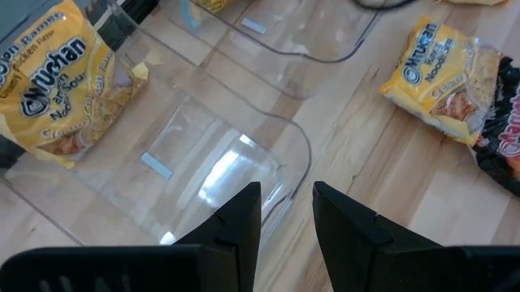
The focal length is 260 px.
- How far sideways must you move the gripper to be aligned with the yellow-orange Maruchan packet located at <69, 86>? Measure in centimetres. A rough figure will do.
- 18 centimetres to the left, approximately.
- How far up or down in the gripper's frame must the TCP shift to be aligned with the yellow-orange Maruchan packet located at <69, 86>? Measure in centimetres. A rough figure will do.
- Go 3 centimetres up.
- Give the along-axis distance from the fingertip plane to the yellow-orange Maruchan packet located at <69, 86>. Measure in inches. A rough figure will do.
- Roughly 5 inches.
